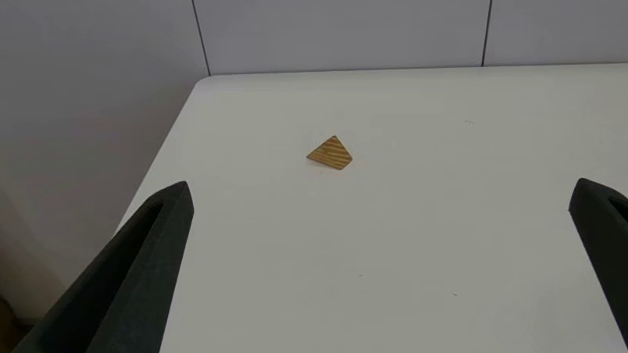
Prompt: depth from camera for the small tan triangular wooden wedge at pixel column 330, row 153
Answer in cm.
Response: 57 cm

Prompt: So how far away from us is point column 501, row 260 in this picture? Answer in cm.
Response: 42 cm

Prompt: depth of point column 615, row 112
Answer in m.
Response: 0.60 m

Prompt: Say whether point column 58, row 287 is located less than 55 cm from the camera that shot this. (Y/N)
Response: N

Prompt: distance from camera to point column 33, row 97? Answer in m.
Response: 0.83 m

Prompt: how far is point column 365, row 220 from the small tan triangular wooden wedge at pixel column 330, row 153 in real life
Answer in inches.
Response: 5 in

